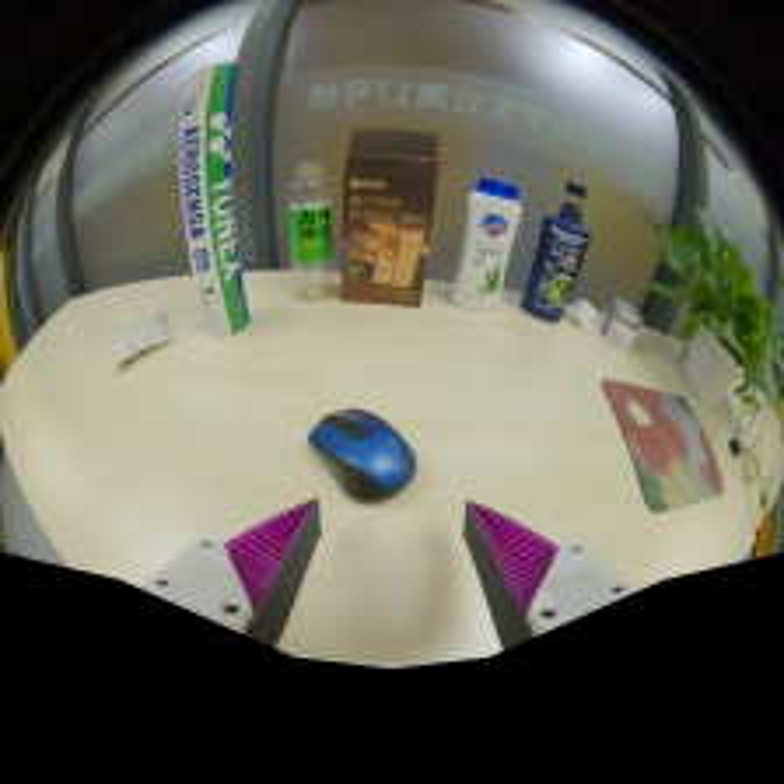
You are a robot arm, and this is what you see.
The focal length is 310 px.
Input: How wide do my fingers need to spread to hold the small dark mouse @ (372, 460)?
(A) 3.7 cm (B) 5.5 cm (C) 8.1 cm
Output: B
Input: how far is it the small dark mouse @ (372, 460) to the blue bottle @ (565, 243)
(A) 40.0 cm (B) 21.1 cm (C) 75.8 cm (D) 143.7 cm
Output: A
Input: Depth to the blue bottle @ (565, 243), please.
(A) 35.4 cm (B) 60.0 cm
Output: A
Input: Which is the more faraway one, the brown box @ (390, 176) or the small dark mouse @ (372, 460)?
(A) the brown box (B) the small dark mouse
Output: A
